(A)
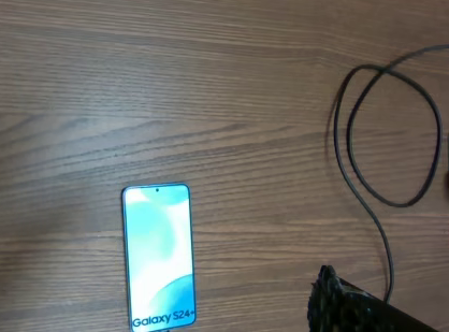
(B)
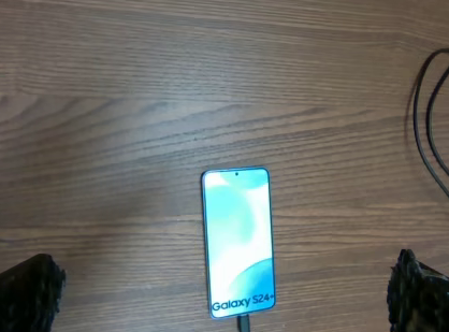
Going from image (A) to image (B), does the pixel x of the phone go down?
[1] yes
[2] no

2

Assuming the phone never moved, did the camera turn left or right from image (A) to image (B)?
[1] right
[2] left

2

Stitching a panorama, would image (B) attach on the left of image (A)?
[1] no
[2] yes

2

